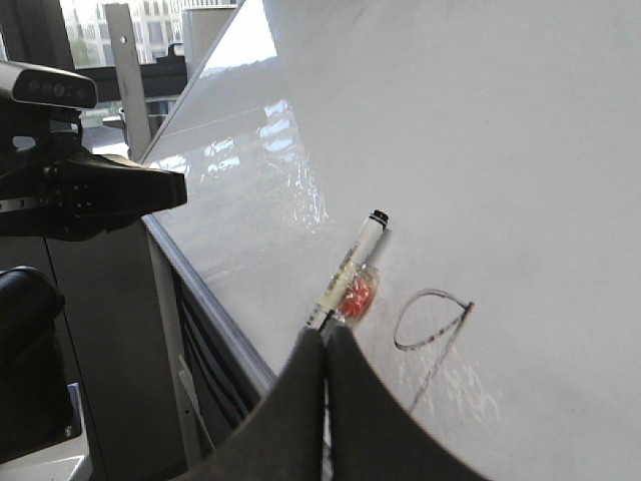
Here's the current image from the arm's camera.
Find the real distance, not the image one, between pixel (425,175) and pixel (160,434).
I'd say 1090 millimetres.
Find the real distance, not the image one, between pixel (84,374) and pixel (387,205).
I'd say 938 millimetres.
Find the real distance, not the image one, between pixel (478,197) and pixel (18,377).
I'd say 404 millimetres.
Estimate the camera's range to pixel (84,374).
Its depth is about 1059 millimetres.
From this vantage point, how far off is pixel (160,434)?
It's about 1194 millimetres away.
